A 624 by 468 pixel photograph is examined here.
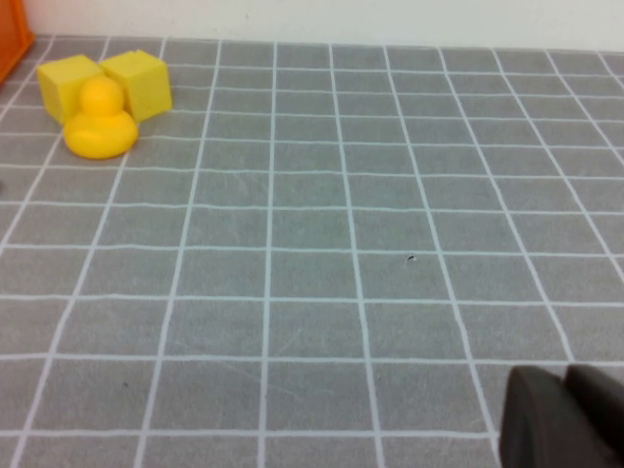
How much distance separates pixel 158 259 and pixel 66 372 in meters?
0.082

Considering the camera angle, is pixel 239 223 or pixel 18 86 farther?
pixel 18 86

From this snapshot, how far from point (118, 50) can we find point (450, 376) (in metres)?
0.396

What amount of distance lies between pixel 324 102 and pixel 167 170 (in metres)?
0.145

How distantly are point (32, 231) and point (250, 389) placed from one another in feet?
0.543

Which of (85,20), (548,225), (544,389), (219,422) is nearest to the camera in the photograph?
(544,389)

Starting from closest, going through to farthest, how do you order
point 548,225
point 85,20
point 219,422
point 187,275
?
point 219,422, point 187,275, point 548,225, point 85,20

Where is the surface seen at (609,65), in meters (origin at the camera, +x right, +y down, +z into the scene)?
(0.266, -0.150, 0.582)

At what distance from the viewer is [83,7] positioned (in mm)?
545

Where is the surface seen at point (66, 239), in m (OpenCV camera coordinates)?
(-0.138, 0.003, 0.360)

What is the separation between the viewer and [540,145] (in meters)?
0.471

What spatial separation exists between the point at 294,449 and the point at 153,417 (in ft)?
0.206

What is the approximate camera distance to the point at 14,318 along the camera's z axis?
0.314m

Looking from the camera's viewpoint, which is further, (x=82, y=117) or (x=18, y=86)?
(x=18, y=86)

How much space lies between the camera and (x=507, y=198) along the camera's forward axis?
41.8 centimetres

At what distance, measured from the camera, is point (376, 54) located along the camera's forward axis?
56.8 cm

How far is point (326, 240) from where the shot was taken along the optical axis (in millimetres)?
374

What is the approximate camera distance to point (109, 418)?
0.275 metres

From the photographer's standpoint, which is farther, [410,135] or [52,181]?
[410,135]

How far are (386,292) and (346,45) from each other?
30.7 cm

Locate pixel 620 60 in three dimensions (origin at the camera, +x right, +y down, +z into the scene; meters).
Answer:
(0.280, -0.158, 0.592)

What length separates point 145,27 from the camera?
559 mm

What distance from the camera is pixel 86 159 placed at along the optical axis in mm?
419
